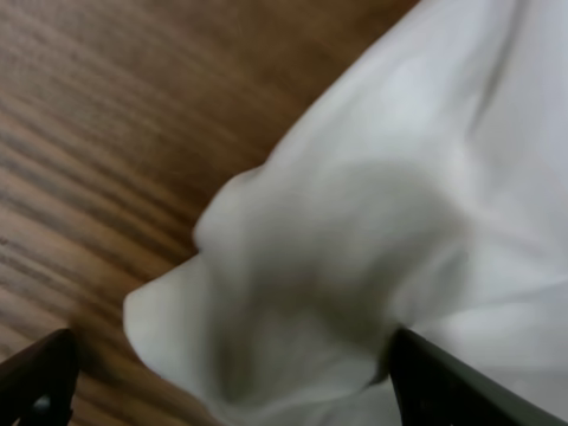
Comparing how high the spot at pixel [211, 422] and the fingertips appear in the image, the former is lower.
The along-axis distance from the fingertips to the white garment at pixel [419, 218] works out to 1.8 cm.
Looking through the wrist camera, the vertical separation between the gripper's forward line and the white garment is 2.8 cm up.
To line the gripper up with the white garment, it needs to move 4.8 cm to the right.
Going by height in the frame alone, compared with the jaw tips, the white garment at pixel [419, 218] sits higher.
